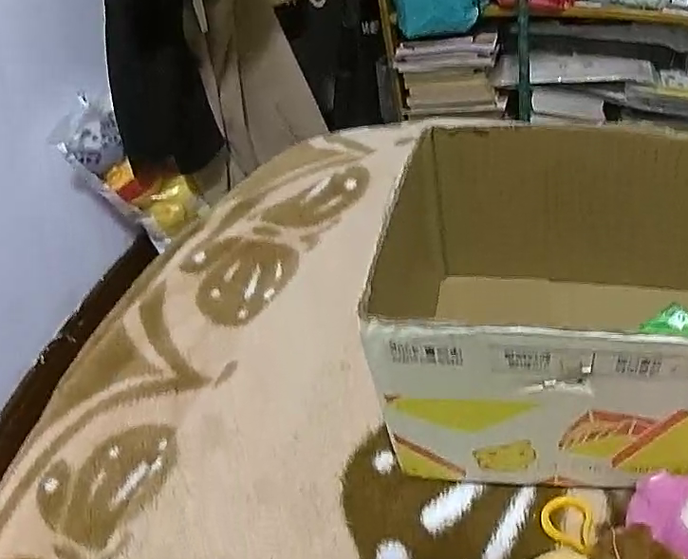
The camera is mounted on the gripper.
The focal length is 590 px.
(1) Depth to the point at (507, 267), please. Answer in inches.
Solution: I'd say 13.6 in.
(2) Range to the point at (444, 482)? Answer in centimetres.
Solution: Around 26.7 cm.
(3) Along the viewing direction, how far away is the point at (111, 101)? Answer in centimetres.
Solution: Close to 107.0 cm.
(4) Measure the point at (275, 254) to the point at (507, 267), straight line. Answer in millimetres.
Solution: Straight line: 195 mm.
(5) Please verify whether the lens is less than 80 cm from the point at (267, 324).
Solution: yes
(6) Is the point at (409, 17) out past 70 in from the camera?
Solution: no
